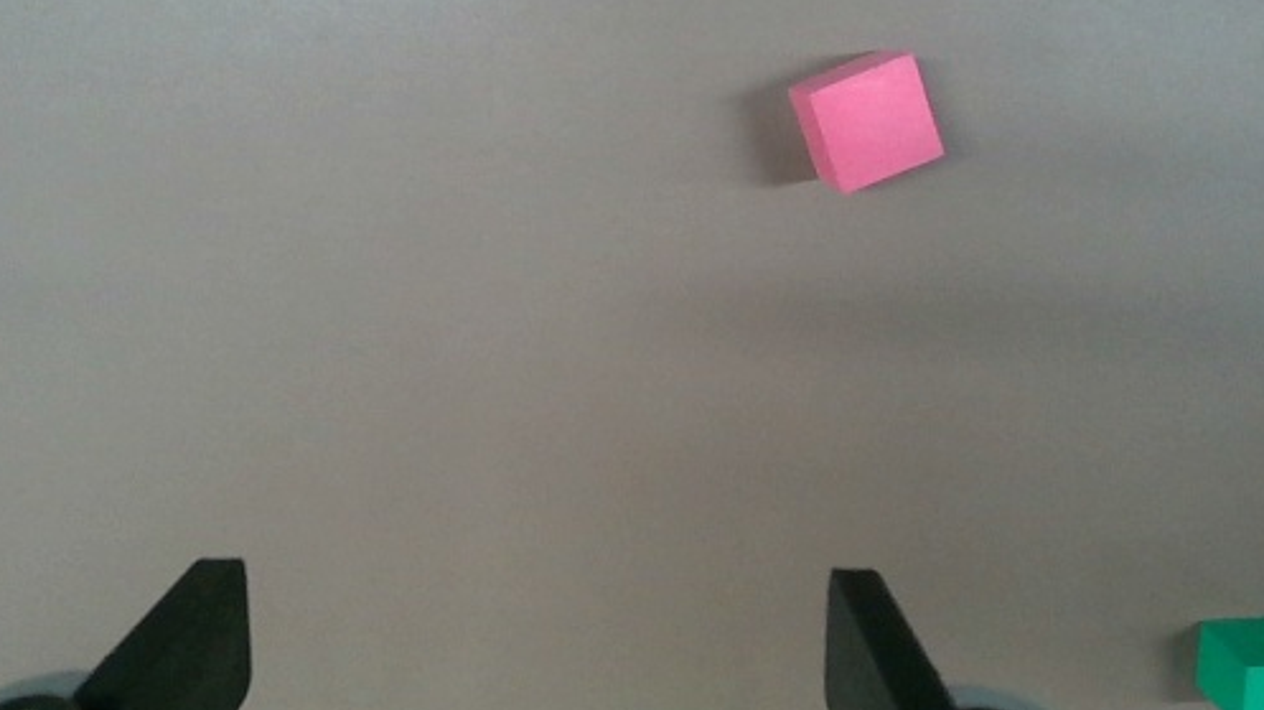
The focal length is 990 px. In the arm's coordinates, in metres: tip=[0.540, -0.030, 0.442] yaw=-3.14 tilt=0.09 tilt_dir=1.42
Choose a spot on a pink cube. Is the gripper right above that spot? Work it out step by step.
Pink cube: at (865, 118)
Where the gripper would land: (594, 221)
Offset right in the image ≈ 0.149 m
Offset up in the image ≈ 0.064 m
Image right, in the arm's axes = (cos(yaw), sin(yaw)) = (cos(-3.14), sin(-3.14)) = (-1.000, -0.002)
Image up, in the arm's axes = (-sin(yaw), cos(yaw)) = (0.002, -1.000)
Move = offset right · image right + offset up · image up = 0.149 · (-1.000, -0.002) + 0.064 · (0.002, -1.000) = (-0.149, -0.064) m
Target = tip + move = (0.540, -0.030) + (-0.149, -0.064) = (0.391, -0.094) m
Distance to move = √((-0.149)² + (-0.064)²) = 0.162 m
Lined up (within 0.02 m)? 0.162 ≥ 0.02, so no
